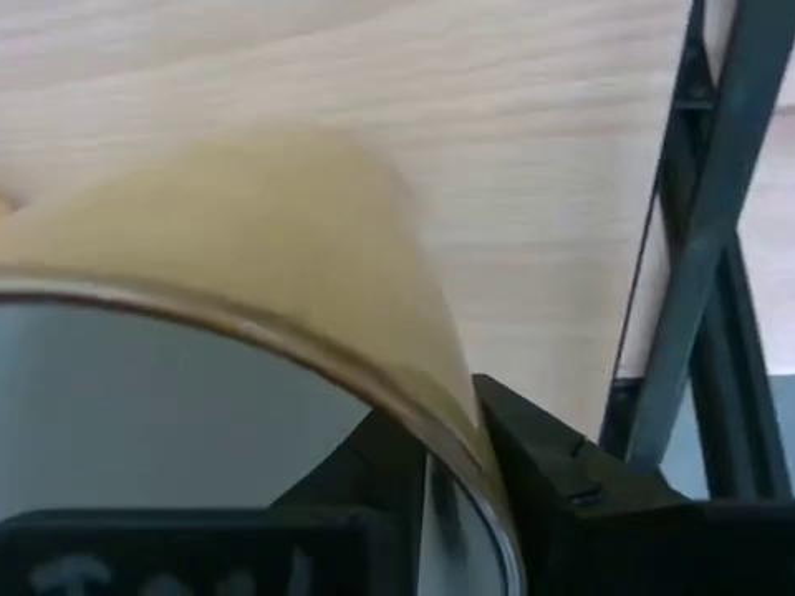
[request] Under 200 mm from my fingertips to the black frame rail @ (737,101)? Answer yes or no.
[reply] Yes.
